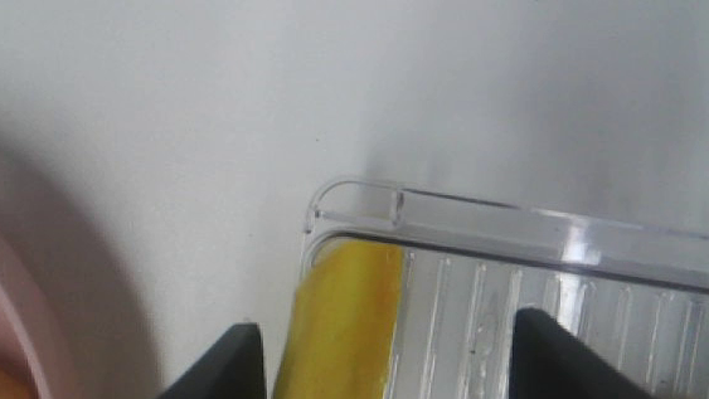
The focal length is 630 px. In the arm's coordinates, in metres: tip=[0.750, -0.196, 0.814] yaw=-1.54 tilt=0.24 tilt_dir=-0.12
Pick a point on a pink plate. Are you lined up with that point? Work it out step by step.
Pink plate: pixel (3, 334)
Where the gripper would land: (361, 270)
Error right in the picture ≈ -0.104 m
Error up in the picture ≈ -0.017 m
Picture right, in the arm's axes = (cos(yaw), sin(yaw)) = (cos(-1.54), sin(-1.54)) = (0.031, -1.000)
Picture up, in the arm's axes = (-sin(yaw), cos(yaw)) = (1.000, 0.031)
Move = error right × picture right + error up × picture up = -0.104 × (0.031, -1.000) + (-0.017) × (1.000, 0.031) = (-0.020, 0.103) m
Target = tip + move = (0.750, -0.196) + (-0.020, 0.103) = (0.730, -0.093) m
Distance to move = √((-0.020)² + 0.103²) = 0.105 m
Lined up (within 0.02 m)? 0.105 ≥ 0.02, so no
